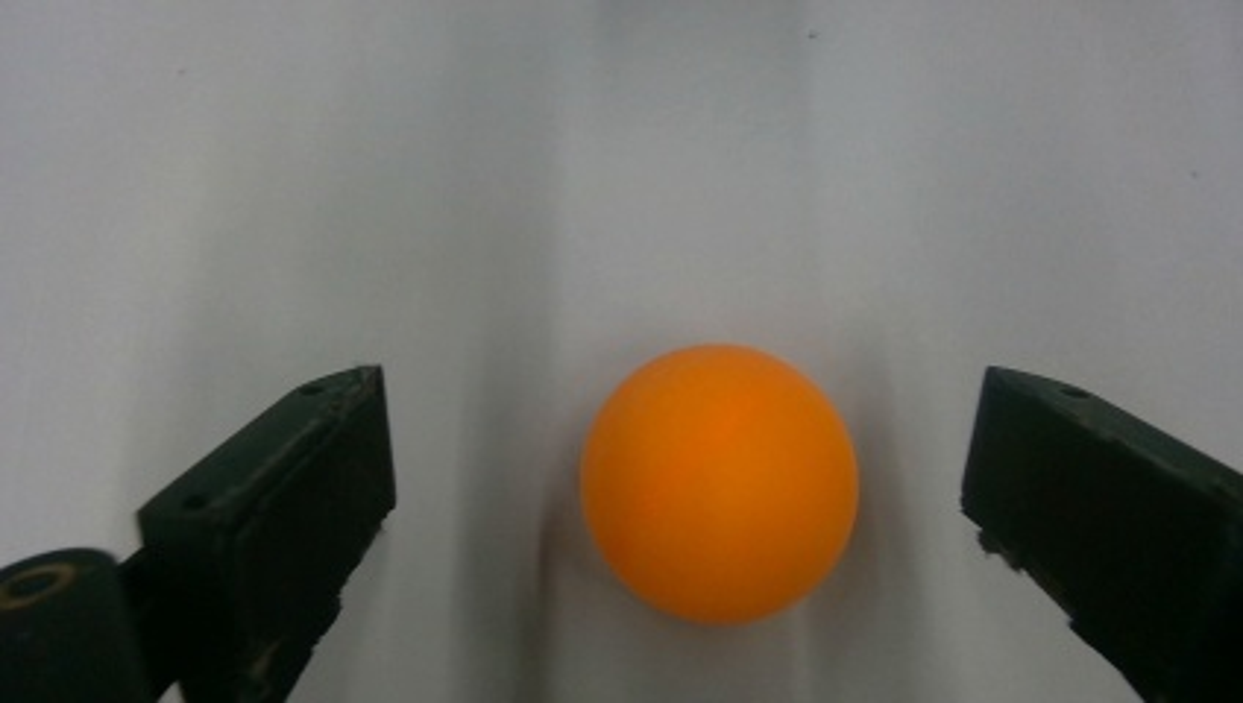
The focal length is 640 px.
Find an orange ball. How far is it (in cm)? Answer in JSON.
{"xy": [719, 475], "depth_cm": 8.2}
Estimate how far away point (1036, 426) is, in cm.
7.5
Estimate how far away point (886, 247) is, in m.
0.12
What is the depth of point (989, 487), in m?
0.09
